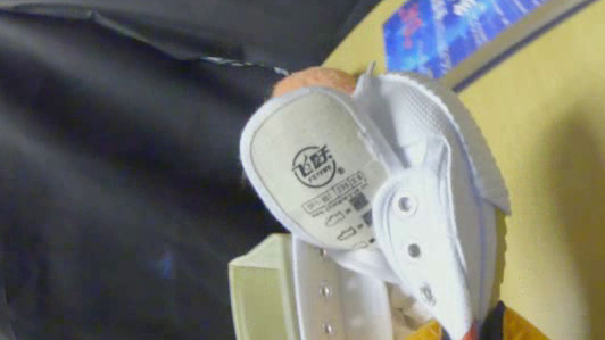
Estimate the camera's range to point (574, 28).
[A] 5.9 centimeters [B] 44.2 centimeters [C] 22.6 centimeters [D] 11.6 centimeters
C
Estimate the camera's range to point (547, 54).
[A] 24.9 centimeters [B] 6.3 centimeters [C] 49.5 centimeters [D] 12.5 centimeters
A
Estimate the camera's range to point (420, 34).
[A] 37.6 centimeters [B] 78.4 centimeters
A
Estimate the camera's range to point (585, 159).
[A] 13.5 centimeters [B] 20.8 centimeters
B
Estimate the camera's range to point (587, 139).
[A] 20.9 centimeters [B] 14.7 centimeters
A
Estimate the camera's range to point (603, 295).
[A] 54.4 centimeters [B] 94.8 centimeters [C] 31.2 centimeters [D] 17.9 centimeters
D
